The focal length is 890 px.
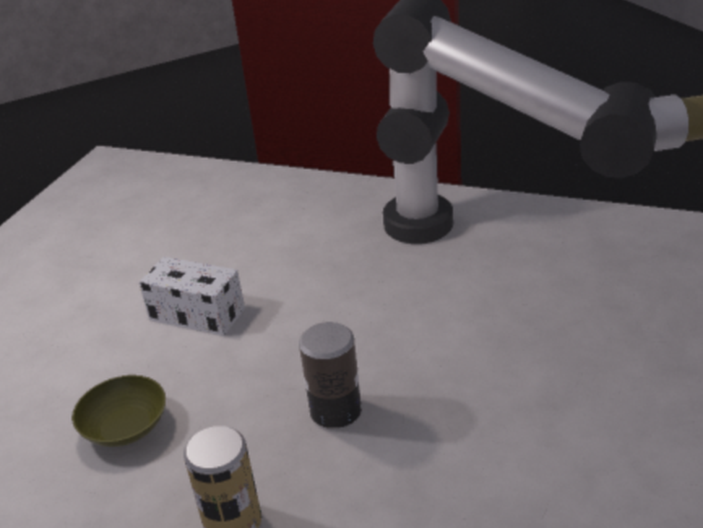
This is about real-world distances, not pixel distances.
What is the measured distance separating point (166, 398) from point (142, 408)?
0.114ft

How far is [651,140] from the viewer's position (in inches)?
41.65

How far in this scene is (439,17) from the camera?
1239 mm

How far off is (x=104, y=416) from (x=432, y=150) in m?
0.61

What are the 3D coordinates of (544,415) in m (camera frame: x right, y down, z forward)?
(0.233, 0.183, 1.084)

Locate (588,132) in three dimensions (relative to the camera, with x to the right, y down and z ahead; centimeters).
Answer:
(28.4, -15.8, 108.0)

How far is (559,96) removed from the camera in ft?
3.67

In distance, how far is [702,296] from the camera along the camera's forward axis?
124.2 centimetres

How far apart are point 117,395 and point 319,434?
27.6cm

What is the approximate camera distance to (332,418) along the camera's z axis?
107.7cm

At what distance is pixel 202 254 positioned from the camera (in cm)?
143.6

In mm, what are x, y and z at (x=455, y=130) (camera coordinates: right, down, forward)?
(297, -383, 2571)

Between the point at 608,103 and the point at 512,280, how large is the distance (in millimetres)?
319

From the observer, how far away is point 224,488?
908 millimetres

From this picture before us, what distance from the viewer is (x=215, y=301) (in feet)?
4.01

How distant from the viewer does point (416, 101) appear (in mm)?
1285
